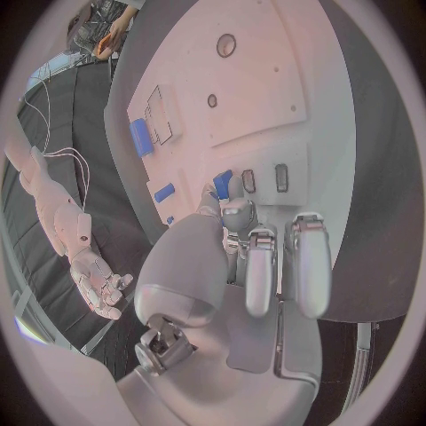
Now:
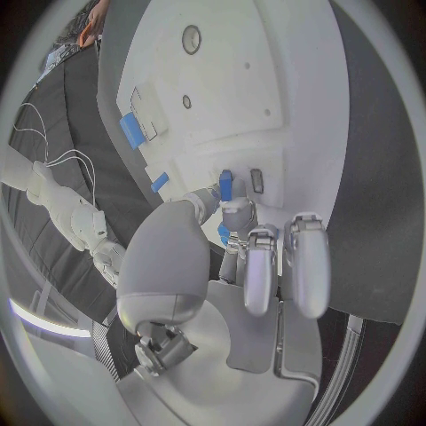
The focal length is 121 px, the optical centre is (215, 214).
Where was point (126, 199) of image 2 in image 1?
[118, 223]
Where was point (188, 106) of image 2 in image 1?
[213, 105]
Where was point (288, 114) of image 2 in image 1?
[310, 111]
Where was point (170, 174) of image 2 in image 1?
[177, 185]
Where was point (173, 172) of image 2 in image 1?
[181, 182]
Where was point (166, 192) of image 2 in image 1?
[168, 206]
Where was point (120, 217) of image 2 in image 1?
[110, 241]
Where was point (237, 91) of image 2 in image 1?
[267, 90]
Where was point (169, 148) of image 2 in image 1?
[181, 156]
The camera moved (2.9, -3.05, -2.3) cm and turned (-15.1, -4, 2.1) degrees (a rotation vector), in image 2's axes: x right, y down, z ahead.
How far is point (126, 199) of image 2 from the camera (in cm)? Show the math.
Same point in image 1: (118, 223)
Lens distortion: too large to triangulate
Depth: about 91.9 cm
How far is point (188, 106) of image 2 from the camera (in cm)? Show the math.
Same point in image 1: (213, 105)
Lens distortion: too large to triangulate
Depth: about 10.6 cm
